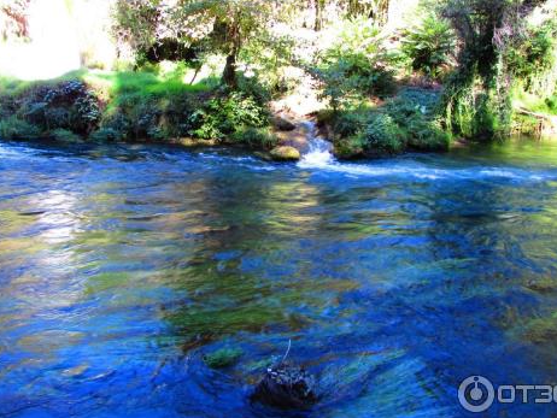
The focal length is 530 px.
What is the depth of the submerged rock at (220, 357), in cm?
425.4
